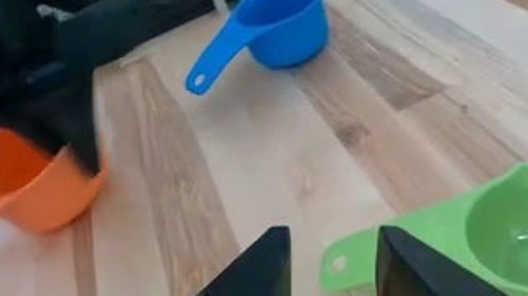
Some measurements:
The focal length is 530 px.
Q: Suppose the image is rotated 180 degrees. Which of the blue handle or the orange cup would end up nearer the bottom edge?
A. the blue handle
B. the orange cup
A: A
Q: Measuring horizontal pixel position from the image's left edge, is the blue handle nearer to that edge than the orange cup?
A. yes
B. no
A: B
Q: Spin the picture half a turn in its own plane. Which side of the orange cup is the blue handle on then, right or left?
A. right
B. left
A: B
